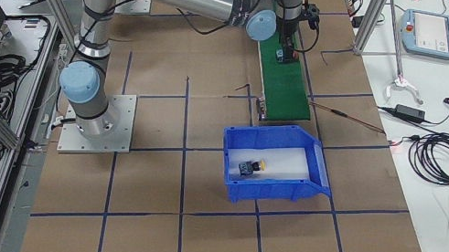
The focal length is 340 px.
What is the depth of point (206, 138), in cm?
120.2
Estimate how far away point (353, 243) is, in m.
1.006
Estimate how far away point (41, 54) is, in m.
2.333
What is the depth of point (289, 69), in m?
1.270
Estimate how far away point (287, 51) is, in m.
1.077
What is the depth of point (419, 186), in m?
1.182
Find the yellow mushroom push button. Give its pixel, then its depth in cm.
(246, 168), 107.9 cm
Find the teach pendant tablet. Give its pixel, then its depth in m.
(422, 33), 1.522 m
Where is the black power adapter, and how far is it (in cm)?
(402, 111), 133.1 cm
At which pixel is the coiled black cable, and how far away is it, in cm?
(442, 158), 123.7 cm
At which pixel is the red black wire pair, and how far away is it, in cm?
(336, 112), 125.1 cm
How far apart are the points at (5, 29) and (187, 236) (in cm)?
226.3
